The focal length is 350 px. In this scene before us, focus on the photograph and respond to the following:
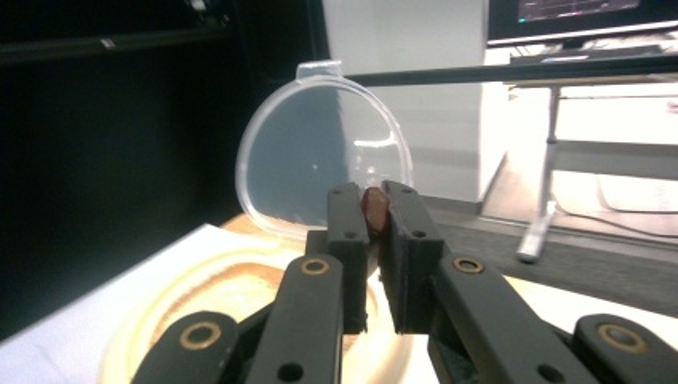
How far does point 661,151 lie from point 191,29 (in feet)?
7.97

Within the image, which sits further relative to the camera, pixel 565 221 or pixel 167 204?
pixel 565 221

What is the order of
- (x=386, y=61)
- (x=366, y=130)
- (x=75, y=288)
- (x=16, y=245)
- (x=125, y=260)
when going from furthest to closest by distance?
(x=386, y=61)
(x=125, y=260)
(x=75, y=288)
(x=16, y=245)
(x=366, y=130)

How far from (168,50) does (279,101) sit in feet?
3.74

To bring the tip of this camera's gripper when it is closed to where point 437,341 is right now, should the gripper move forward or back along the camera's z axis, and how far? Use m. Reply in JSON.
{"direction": "back", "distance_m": 0.038}

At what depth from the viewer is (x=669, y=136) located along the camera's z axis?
5.939 feet

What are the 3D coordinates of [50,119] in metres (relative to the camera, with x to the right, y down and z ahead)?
(-0.823, -0.206, 0.985)

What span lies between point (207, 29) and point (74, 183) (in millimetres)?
700

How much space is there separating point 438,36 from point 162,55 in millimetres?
1070

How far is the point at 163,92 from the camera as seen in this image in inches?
48.04

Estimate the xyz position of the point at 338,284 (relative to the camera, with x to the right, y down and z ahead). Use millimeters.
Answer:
(0, 18, 66)

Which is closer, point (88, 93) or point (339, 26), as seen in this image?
point (88, 93)

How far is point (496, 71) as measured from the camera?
3.361ft

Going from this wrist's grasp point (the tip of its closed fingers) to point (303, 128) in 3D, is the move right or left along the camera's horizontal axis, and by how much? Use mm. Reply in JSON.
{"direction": "left", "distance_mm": 38}

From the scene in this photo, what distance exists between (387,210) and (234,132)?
4.879 feet

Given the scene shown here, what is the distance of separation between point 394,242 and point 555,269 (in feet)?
5.27

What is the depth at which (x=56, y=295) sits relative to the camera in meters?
1.08

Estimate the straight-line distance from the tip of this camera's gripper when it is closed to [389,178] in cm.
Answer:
13.2

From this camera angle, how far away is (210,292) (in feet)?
0.90

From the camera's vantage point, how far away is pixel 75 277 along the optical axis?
3.668 feet

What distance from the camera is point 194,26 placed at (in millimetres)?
1268

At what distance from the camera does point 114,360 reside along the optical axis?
0.675ft

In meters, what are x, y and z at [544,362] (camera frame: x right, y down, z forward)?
(0.029, 0.024, 0.048)

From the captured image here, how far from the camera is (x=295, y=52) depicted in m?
1.36

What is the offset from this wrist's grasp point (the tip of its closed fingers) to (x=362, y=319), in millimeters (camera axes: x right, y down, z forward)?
(-3, 24, -30)

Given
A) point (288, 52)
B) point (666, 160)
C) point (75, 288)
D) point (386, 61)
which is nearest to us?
point (75, 288)

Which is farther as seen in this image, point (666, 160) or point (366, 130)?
point (666, 160)
